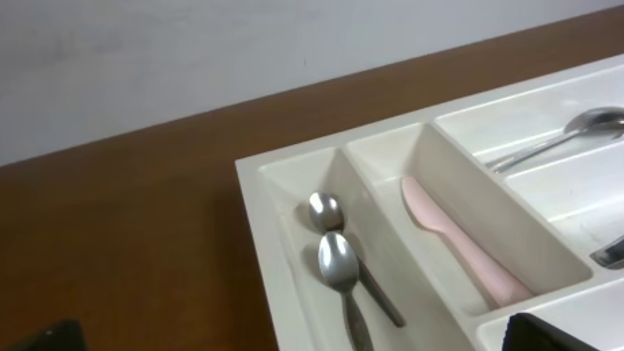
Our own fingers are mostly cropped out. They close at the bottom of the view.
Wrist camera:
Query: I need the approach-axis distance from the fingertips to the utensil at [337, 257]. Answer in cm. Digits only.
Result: 19.1
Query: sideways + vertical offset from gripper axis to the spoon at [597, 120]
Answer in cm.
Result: 28.0 right, 5.5 down
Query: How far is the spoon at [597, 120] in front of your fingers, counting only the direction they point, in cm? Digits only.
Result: 32.4
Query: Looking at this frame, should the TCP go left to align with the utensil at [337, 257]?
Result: nope
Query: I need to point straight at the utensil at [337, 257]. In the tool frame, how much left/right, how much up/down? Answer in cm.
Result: 2.9 right, 11.5 down
